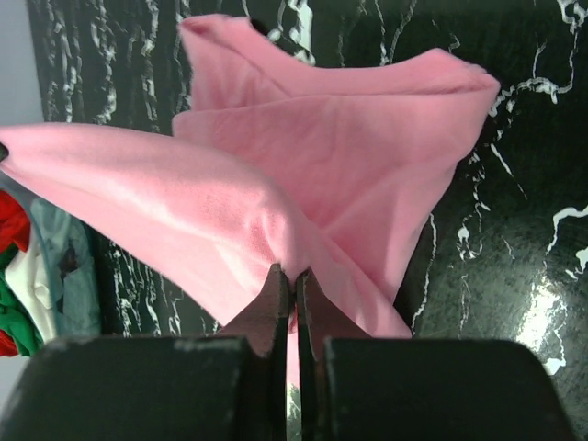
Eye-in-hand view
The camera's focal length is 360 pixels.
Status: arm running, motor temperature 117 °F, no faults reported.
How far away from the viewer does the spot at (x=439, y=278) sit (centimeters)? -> approximately 21.6 centimetres
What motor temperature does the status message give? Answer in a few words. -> 117 °F
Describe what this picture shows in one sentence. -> A dark gripper reaches over a piece of cloth lying partly folded and lifted on a black surface with white marble-like veins, with more fabric in a pile at the left.
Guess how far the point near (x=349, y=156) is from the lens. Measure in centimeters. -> approximately 22.3 centimetres
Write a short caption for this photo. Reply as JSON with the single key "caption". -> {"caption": "A gripper handling fabric on a marbled tabletop"}
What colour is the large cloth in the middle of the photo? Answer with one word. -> Pink
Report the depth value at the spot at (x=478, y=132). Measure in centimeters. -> approximately 17.9 centimetres
